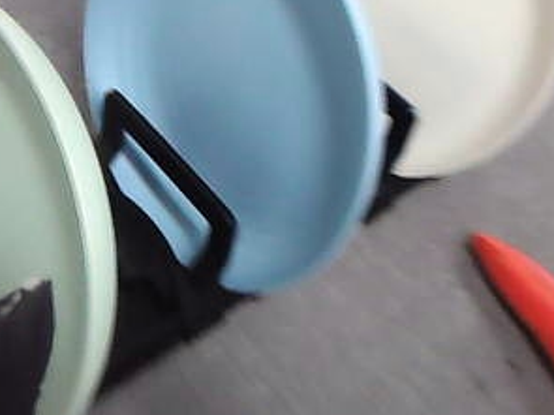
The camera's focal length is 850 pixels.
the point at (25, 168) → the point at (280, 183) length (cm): 12.6
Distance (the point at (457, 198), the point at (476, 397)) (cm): 13.8
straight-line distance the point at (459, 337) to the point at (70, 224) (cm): 24.4
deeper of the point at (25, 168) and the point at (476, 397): point at (476, 397)
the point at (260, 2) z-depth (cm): 41.1
